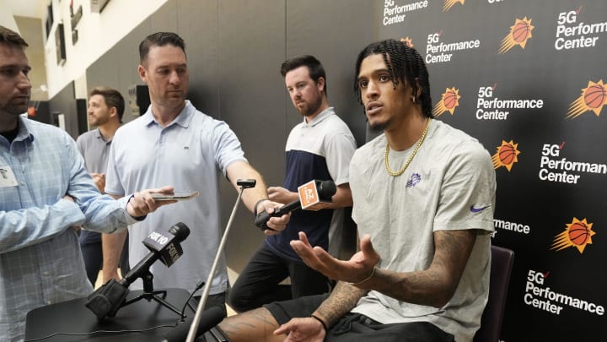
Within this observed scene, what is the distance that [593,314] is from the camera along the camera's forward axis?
1.16m

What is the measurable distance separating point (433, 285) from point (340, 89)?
4.78 ft

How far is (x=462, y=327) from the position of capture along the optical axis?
1141 millimetres

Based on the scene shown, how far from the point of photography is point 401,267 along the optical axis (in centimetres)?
123

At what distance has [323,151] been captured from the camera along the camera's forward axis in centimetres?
206

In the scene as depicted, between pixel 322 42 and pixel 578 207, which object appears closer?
pixel 578 207

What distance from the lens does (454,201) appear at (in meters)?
1.13

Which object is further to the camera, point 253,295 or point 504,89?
point 253,295

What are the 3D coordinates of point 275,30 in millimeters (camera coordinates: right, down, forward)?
(-206, -1020, 2812)

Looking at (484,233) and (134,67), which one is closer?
(484,233)

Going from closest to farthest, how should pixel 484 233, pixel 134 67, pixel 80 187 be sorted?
pixel 484 233 < pixel 80 187 < pixel 134 67

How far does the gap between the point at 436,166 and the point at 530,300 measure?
0.59m

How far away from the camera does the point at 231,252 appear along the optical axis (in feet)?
11.7

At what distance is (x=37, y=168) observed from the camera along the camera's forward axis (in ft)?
4.17

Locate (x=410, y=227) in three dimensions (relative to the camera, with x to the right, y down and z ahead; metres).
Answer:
(0.34, 0.18, 1.23)

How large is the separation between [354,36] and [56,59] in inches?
457

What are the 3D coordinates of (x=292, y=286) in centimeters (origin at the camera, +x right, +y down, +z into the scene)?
(-6, 64, 215)

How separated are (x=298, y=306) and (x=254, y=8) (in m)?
2.45

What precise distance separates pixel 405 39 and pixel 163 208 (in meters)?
1.31

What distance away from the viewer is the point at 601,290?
115 cm

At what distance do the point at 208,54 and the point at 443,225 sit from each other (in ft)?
10.8

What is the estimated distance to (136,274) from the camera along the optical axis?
918mm

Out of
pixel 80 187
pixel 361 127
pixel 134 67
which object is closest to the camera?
pixel 80 187
